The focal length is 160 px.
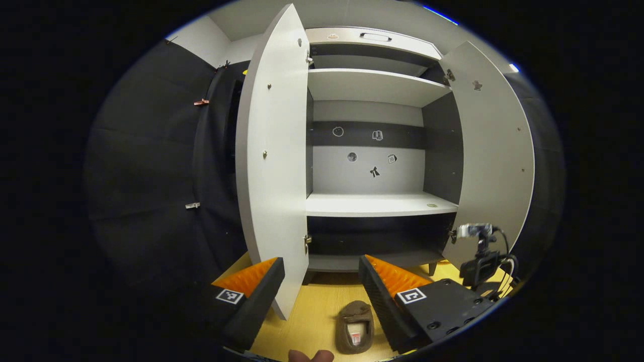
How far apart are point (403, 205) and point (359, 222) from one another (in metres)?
0.25

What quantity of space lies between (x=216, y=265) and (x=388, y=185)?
1.22 metres

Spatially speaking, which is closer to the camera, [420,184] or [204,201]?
[420,184]

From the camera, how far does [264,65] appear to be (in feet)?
0.43

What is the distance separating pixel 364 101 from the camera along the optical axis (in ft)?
1.97

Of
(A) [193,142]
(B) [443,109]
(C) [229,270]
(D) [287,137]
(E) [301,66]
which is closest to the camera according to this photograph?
(D) [287,137]

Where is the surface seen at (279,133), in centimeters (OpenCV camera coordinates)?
(-6.0, -7.8, 21.2)

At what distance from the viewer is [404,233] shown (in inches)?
22.88

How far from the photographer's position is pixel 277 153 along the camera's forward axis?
21.1 centimetres

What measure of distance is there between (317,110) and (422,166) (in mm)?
541

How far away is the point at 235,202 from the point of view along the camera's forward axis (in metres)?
0.89

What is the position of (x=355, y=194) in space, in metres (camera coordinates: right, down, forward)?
(0.127, 0.055, 0.597)

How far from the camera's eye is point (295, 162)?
0.987 feet

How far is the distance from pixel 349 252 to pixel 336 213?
0.663 feet

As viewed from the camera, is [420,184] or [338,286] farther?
[420,184]

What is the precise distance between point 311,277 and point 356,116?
2.364 ft

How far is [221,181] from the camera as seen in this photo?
846 millimetres

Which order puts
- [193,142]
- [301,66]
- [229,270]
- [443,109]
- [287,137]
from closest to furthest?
[287,137] < [301,66] < [443,109] < [229,270] < [193,142]

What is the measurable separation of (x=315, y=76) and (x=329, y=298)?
0.79 meters

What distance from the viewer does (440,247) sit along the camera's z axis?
0.40 metres

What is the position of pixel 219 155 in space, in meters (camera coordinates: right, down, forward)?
(-0.614, -0.185, 0.815)

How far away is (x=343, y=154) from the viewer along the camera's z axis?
0.64 metres

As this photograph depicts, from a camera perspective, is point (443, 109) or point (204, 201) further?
point (204, 201)
